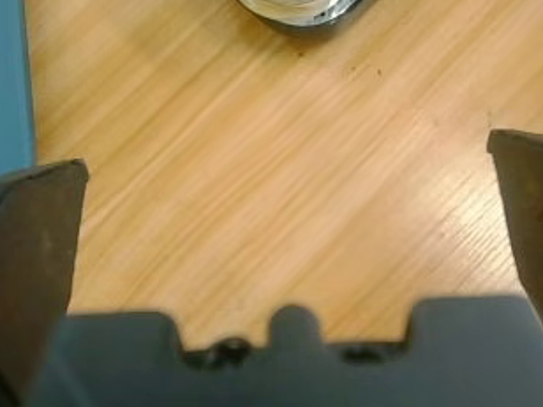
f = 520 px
If I'm looking through this camera, how far away is the surface at column 353, row 221? In millimetres, please.
Answer: 257 millimeters.
The surface at column 106, row 270 — depth? In millimetres, please.
Answer: 258 millimeters.
Looking at this photo, what's the depth of the surface at column 293, row 11? In millimetres, please.
Answer: 247 millimeters.
How far is the surface at column 258, row 111 from where the picture was taken? In millimetres, please.
Answer: 270 millimeters.
How far is the surface at column 260, row 88 from the surface at column 353, row 221? In millimetres, please.
Answer: 84 millimeters.
How much distance separates the camera from the surface at column 126, row 162? In millimetres, please.
Answer: 268 millimeters.
Distance of the surface at column 260, row 88 from the lens? In millimetres, please.
Answer: 272 millimeters.
